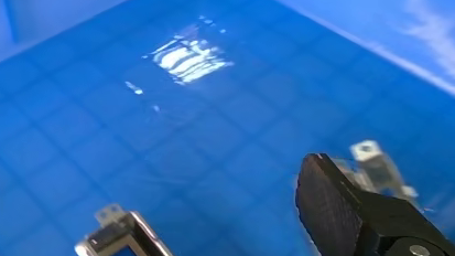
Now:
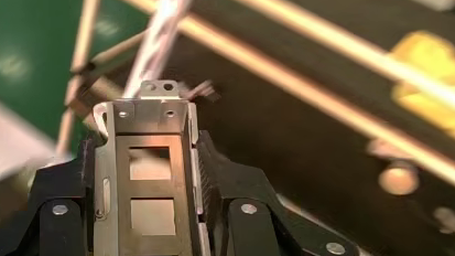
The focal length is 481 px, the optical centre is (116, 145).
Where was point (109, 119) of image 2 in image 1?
moved
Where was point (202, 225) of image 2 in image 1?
moved
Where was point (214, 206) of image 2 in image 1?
on the gripper
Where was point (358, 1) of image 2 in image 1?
out of view
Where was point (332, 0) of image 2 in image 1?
out of view
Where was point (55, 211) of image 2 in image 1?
on the gripper
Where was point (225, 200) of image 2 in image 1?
on the gripper
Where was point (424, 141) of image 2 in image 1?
out of view
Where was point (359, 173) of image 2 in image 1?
out of view
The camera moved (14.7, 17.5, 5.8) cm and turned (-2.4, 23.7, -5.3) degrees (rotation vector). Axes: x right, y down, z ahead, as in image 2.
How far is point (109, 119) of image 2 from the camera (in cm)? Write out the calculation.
Match in image 1: it moved, so can't triangulate
Estimated depth ~ 16.5 cm
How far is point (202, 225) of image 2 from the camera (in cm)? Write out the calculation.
Match in image 1: it moved, so can't triangulate
Estimated depth ~ 14.2 cm
